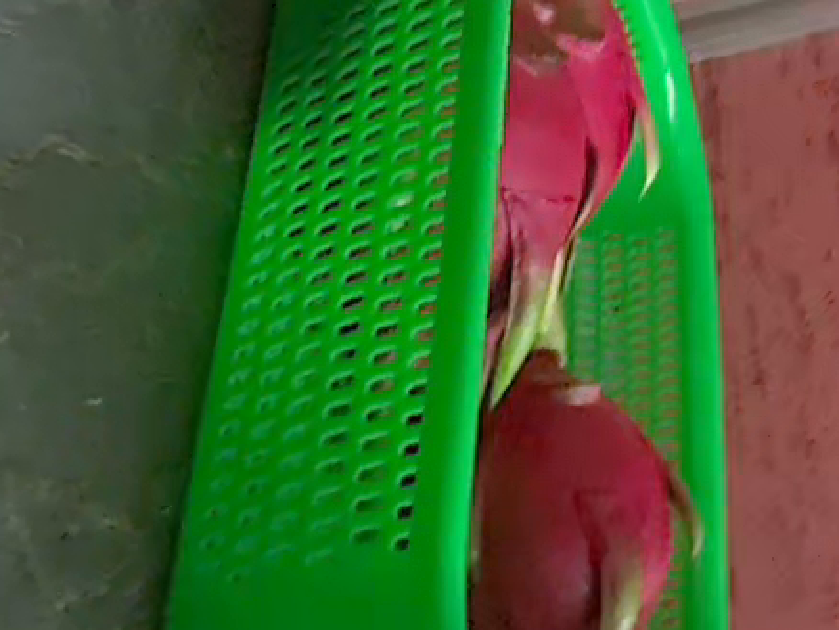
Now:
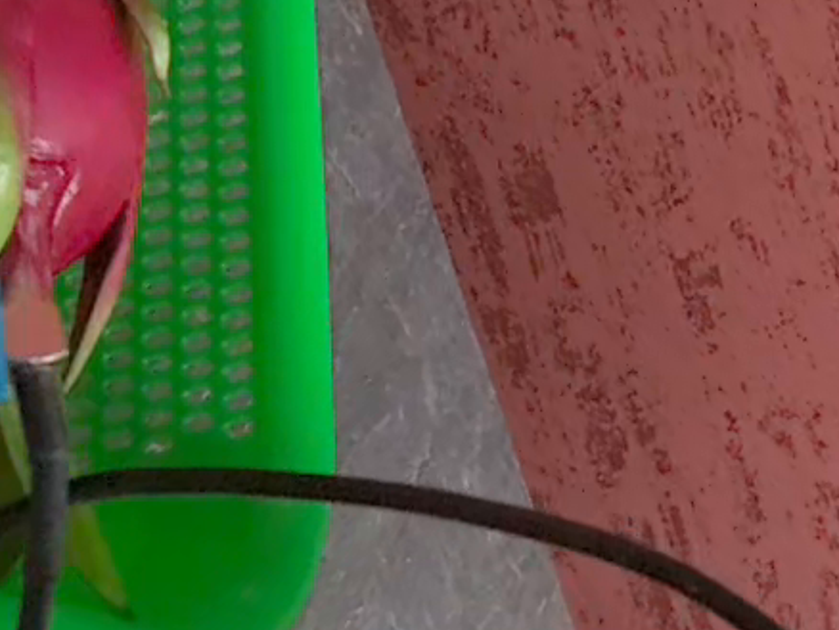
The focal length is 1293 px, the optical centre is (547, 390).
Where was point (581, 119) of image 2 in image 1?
[768, 533]
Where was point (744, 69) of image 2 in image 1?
out of view
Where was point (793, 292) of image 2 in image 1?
out of view
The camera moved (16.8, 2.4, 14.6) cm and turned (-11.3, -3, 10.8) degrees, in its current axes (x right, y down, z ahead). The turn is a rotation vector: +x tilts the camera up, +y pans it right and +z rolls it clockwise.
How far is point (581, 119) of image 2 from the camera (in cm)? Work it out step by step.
Match in image 1: (768, 533)
Lens distortion: small, but non-square pixels can throw off triangulation
Depth ≈ 69.0 cm
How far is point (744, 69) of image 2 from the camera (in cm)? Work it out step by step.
Match in image 1: out of view, so can't triangulate
Depth ≈ 65.6 cm
